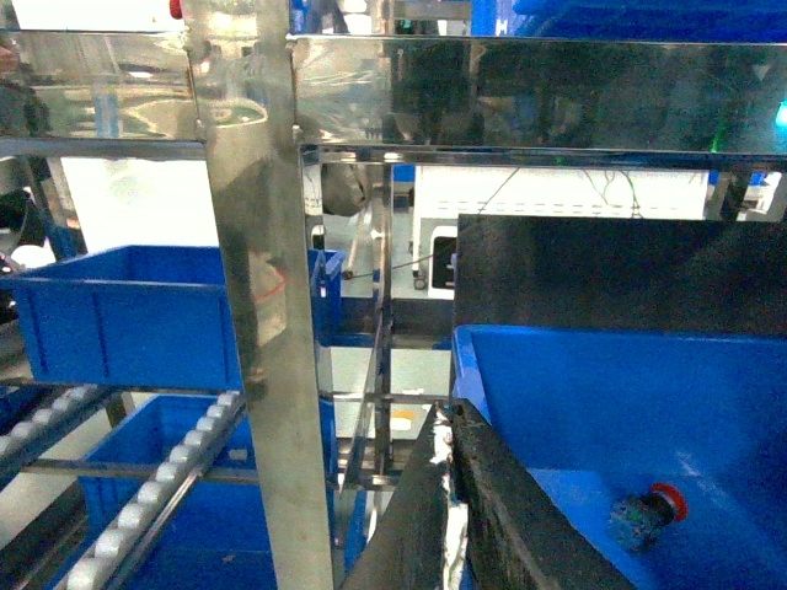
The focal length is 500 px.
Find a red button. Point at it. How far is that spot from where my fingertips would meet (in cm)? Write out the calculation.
Where the fingertips would meet: pixel (447, 418), depth ≈ 10.0 cm
Red button: pixel (648, 514), depth ≈ 45.9 cm
Forward = object depth − fingertip depth = 45.9 − 10.0 = 35.9 cm
Right of the fingertips ≈ 21.9 cm
Down from the fingertips ≈ 17.2 cm
Straight-line distance = √(forward² + right² + down²) = √(35.9² + 21.9² + 17.2²) = 45.4 cm
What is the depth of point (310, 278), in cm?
21.1
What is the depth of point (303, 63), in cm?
16.8
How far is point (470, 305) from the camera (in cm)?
51.3
